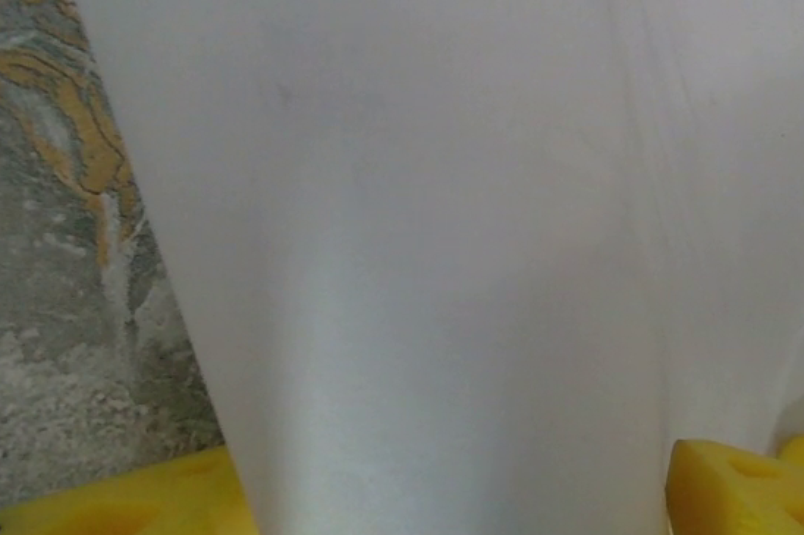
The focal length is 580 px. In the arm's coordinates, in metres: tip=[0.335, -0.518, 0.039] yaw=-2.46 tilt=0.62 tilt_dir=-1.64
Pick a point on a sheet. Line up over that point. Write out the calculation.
Sheet: at (459, 224)
Spot straight below the gripper: (474, 472)
Error right in the image ≈ -0.005 m
Error up in the image ≈ 0.040 m
Image right, in the arm's axes = (cos(yaw), sin(yaw)) = (cos(-2.46), sin(-2.46)) = (-0.777, -0.630)
Image up, in the arm's axes = (-sin(yaw), cos(yaw)) = (0.630, -0.777)
Move = error right * image right + error up * image up = -0.005 * (-0.777, -0.630) + 0.040 * (0.630, -0.777) = (0.029, -0.028) m
New position = tip + move = (0.335, -0.518) + (0.029, -0.028) = (0.364, -0.546) m
Distance to move = sqrt(0.029^2 + (-0.028)^2) = 0.040 m
Lined up already (within 0.02 m)? 0.040 >= 0.02, so no
